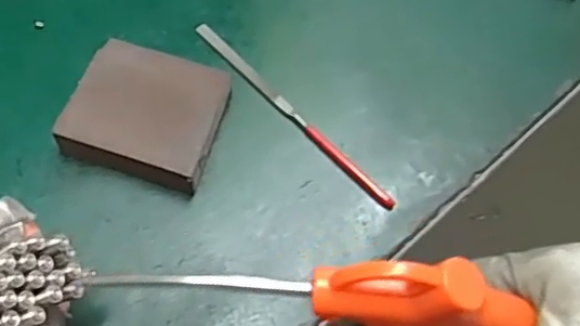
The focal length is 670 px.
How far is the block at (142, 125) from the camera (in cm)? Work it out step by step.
Opposite edges: (71, 94), (215, 139)
True size ≈ 8.5 cm
Size in pixels = √((215 - 71)² + (139 - 94)²) = 151 px
Depth = focal length · true size / size in pixels = 670 · 8.5 / 151 = 37.7 cm
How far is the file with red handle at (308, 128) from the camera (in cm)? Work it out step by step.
Opposite edges: (197, 25), (393, 208)
True size ≈ 15.6 cm
Size in pixels = √((393 - 197)² + (208 - 25)²) = 268 px
Depth = focal length · true size / size in pixels = 670 · 15.6 / 268 = 39.0 cm
